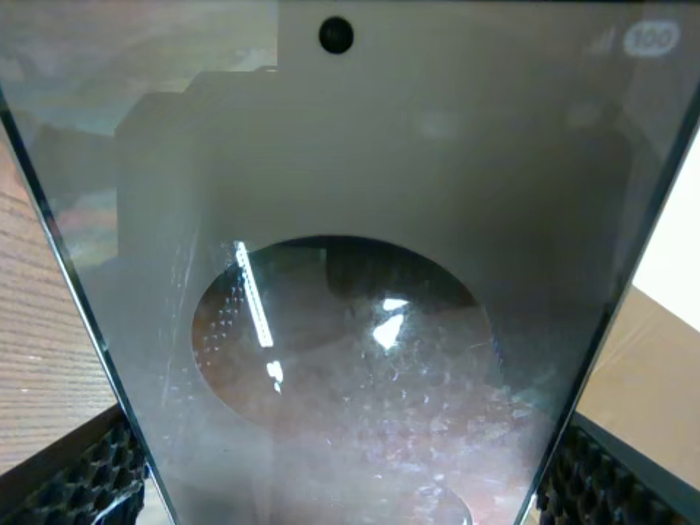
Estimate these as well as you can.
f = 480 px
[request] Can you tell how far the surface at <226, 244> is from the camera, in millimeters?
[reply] 68 millimeters
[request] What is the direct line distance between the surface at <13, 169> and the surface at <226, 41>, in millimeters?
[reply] 92 millimeters
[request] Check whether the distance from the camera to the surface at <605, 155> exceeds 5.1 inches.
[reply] nope
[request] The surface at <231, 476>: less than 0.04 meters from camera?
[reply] nope
